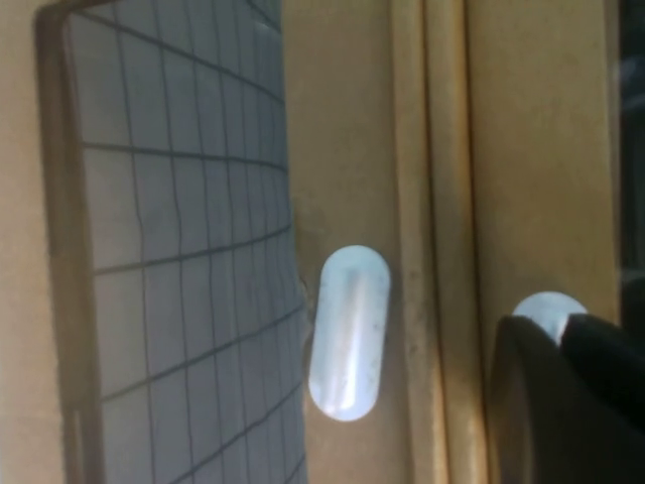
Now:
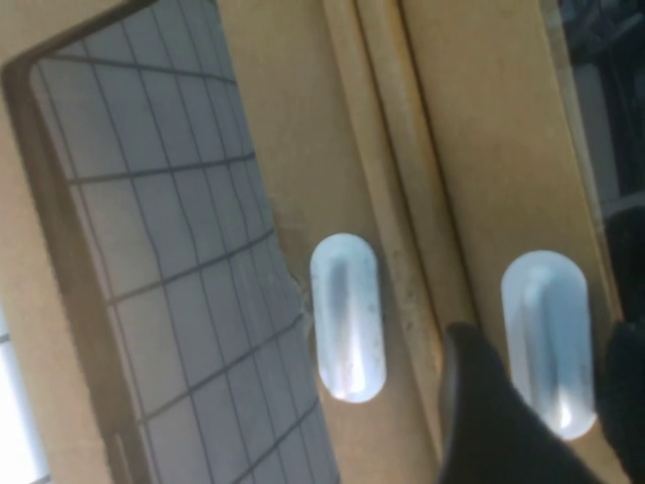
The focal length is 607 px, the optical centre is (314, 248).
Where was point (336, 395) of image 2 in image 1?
[324, 410]
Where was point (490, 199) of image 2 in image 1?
[520, 238]
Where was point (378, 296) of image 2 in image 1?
[386, 316]
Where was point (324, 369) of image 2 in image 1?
[315, 382]
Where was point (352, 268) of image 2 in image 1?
[364, 283]
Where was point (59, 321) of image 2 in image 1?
[42, 282]
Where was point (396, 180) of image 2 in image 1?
[428, 202]
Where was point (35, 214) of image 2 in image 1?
[40, 167]
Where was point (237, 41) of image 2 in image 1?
[292, 33]
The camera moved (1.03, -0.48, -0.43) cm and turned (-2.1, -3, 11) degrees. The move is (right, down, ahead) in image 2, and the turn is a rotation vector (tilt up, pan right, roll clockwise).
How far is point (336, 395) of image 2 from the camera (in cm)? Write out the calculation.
Match in image 1: (324, 410)
Lens distortion: small
Corrected for the turn = (324, 410) rotated by (2.1, 3, -11) degrees = (384, 379)
Shift in x = 384 - 336 = 48 px
Pixels from centre = 384 - 314 = 70 px
Depth = (focal length * move right - pixels from centre * move ahead) / shift = (607 * 1.03 - 70 * (-0.43)) / 48 = (625.21 - (-30.1)) / 48 = 655.31 / 48 = 13.7 cm
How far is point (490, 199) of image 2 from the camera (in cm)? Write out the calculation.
Match in image 1: (520, 238)
Lens distortion: small
Corrected for the turn = (520, 238) rotated by (2.1, 3, -11) degrees = (548, 172)
Shift in x = 548 - 490 = 58 px
Pixels from centre = 548 - 314 = 234 px
Depth = (focal length * move right - pixels from centre * move ahead) / shift = (607 * 1.03 - 234 * (-0.43)) / 58 = (625.21 - (-100.62)) / 58 = 725.83 / 58 = 12.5 cm
